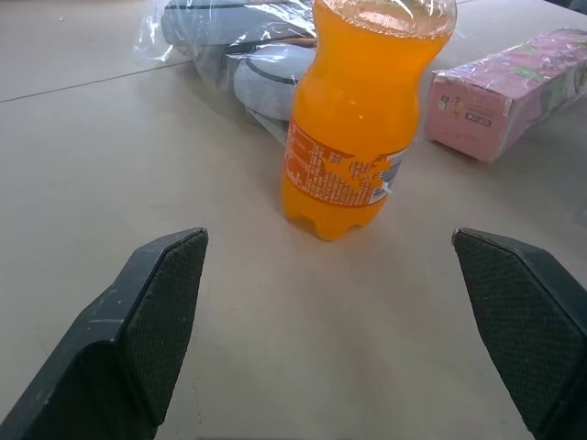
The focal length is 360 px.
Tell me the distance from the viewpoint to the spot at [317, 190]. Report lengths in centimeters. I'd estimate 17.2 centimeters.
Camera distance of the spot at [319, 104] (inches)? Roughly 5.9 inches from the viewpoint.
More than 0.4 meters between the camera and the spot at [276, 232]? Nope.
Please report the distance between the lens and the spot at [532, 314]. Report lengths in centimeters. Approximately 6.8 centimeters.
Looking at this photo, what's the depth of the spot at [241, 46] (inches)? About 10.2 inches from the camera.
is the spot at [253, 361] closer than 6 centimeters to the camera Nope.
